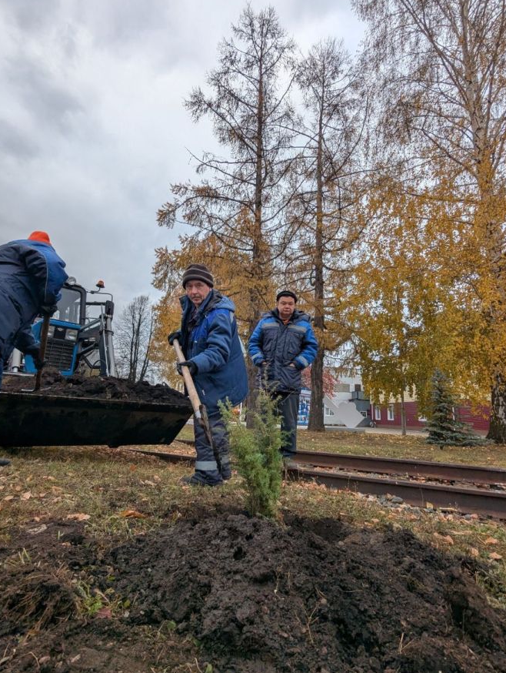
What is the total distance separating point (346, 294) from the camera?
13.2 meters

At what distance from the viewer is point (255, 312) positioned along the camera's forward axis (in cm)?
1122

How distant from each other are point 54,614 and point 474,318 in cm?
1164

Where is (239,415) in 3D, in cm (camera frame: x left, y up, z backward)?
(10, -56, -317)

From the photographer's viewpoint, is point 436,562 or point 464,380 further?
point 464,380

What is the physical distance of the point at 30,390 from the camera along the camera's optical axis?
15.6 feet

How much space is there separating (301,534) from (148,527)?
864mm

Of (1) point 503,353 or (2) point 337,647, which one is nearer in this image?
(2) point 337,647

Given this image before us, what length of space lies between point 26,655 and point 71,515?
131cm

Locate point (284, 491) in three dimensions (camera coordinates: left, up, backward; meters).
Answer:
(-0.29, -1.40, -4.01)

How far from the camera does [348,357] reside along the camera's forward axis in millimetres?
14703

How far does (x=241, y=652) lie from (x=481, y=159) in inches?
543

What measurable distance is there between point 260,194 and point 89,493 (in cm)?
1009

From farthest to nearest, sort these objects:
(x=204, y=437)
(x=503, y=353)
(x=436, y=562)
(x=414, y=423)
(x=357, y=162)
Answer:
1. (x=414, y=423)
2. (x=357, y=162)
3. (x=503, y=353)
4. (x=204, y=437)
5. (x=436, y=562)

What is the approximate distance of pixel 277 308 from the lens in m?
5.65

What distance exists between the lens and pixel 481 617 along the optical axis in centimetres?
175

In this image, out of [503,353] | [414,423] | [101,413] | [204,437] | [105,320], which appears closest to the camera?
[204,437]

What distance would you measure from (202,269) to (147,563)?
289 centimetres

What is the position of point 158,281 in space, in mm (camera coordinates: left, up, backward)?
(2370, 1368, -11159)

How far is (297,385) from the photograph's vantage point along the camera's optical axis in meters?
5.39

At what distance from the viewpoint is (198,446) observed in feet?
13.1

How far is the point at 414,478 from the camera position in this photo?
20.1 ft

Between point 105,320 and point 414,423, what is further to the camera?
point 414,423
